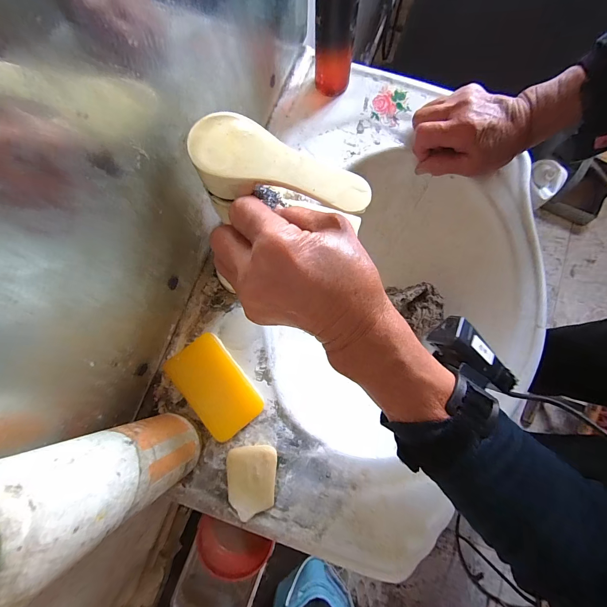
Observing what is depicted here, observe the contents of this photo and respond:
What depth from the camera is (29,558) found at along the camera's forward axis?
0.129 meters

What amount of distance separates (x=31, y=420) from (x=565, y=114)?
56.2cm

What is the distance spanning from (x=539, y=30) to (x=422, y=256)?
0.868 meters

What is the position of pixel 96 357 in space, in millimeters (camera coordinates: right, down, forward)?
(-150, 39, 226)

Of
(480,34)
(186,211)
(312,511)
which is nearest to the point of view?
(186,211)

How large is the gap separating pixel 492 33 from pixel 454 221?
2.694 ft

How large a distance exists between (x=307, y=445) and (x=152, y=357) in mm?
184

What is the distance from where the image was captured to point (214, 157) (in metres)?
0.215

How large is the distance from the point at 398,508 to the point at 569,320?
3.973ft

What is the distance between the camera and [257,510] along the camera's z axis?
307mm

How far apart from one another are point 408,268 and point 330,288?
1.070ft

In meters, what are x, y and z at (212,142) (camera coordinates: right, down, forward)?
(-0.064, -0.113, 0.218)

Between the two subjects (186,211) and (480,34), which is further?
(480,34)

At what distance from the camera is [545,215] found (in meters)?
1.213

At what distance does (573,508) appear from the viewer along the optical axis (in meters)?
0.205

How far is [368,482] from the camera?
1.062ft

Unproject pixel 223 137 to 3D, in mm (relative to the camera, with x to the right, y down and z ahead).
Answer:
(-56, -117, 220)

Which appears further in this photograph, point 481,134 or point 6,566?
point 481,134

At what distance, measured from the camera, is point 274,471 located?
0.310 meters

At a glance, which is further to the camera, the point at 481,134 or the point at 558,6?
the point at 558,6

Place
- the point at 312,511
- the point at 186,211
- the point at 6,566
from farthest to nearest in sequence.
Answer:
the point at 312,511 → the point at 186,211 → the point at 6,566

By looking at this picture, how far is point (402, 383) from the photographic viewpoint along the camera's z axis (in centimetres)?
21.1

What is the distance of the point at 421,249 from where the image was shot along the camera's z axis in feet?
1.567
